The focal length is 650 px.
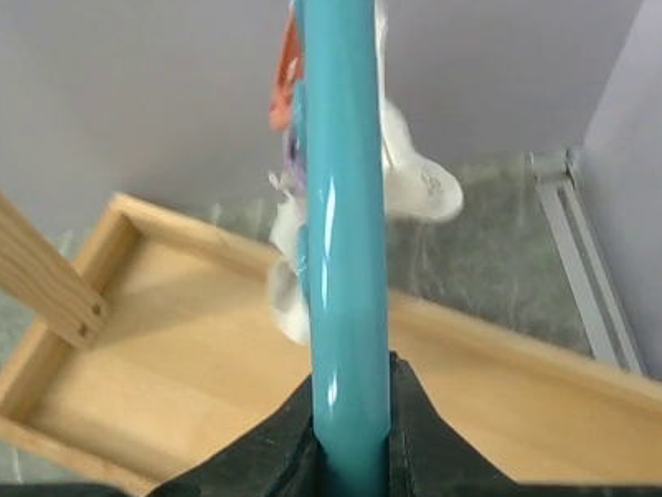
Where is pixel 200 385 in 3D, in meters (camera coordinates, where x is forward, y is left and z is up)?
(0.589, 0.116, -0.124)

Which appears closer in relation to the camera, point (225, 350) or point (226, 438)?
point (226, 438)

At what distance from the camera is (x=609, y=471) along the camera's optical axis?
0.521 m

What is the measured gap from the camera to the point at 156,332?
617 mm

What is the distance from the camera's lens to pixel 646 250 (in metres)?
0.580

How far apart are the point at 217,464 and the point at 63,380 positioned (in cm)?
56.9

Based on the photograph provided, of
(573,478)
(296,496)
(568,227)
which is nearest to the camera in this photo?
(296,496)

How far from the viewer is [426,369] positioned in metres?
0.576

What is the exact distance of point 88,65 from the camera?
0.512 metres

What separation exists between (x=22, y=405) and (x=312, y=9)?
0.556 m

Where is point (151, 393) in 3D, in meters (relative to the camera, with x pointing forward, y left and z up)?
(0.589, 0.160, -0.131)

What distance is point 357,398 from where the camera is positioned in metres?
0.098

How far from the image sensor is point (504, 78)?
0.584 metres

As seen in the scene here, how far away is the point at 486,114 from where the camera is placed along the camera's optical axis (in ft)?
2.054

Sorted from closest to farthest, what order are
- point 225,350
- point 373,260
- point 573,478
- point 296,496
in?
point 296,496 < point 373,260 < point 573,478 < point 225,350

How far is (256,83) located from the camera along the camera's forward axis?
551 mm

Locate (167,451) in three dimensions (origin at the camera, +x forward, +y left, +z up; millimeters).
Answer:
(564, 141, -176)

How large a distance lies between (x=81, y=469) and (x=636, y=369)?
491 millimetres

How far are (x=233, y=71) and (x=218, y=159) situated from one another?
0.111 m

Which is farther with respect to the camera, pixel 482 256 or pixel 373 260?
pixel 482 256

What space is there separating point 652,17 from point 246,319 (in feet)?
1.423

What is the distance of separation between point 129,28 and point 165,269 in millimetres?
239
